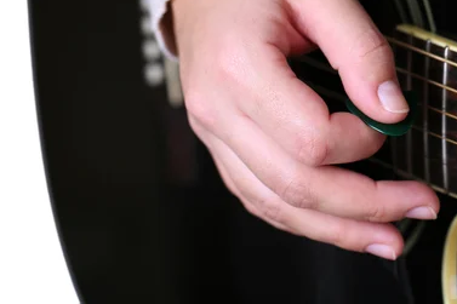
Looking through the camera, the green guitar pick at column 389, row 126 is about 0.55 m away.
